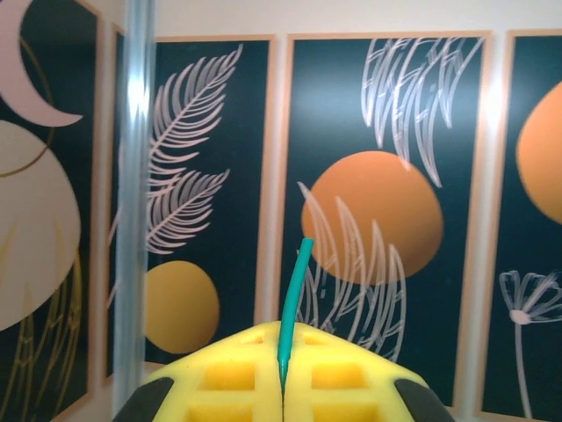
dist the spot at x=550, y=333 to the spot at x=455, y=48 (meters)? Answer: approx. 0.480 meters
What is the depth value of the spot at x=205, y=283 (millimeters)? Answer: approx. 643 millimeters
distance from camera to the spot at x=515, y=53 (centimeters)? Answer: approx. 53.9 centimeters
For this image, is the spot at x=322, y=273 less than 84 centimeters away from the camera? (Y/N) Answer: Y
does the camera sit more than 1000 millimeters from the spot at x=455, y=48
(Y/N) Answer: N
